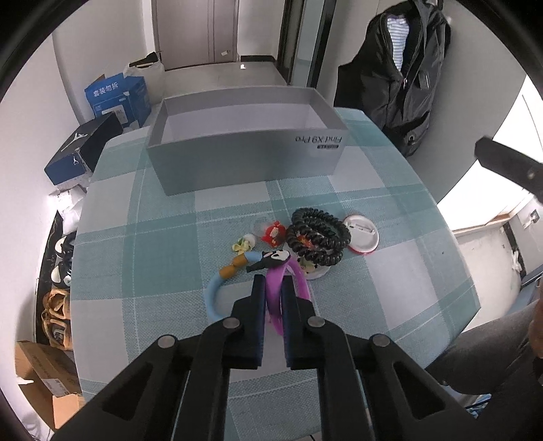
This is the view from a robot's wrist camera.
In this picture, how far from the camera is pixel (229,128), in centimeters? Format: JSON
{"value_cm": 23.4}

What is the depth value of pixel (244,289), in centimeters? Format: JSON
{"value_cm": 15.3}

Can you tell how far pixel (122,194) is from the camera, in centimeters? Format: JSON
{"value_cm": 18.3}

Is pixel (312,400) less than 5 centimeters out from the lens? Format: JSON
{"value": false}

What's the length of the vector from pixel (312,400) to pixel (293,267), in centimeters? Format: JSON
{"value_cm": 10.5}

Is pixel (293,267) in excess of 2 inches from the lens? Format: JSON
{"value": true}

